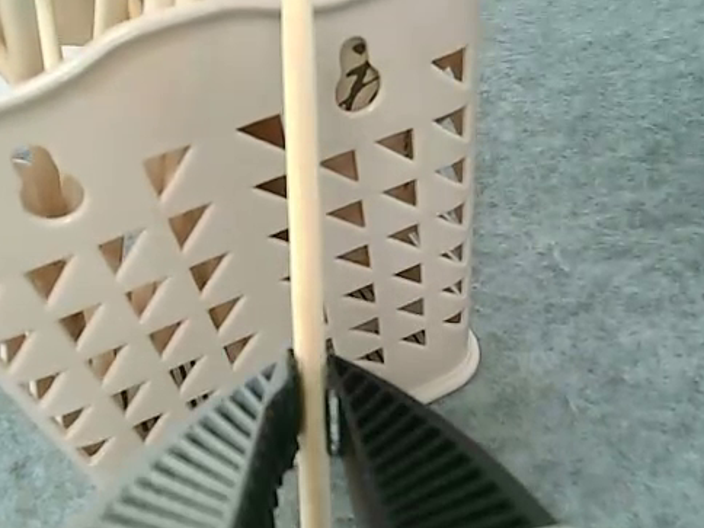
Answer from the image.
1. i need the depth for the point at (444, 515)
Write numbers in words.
Eighty-five millimetres.
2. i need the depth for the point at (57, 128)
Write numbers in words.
One hundred thirty-four millimetres.
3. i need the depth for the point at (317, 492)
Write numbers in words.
One hundred twenty-eight millimetres.
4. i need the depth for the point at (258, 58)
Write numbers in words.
One hundred forty millimetres.
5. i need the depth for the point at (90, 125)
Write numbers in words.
One hundred thirty-six millimetres.
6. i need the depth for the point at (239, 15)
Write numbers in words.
One hundred thirty-two millimetres.
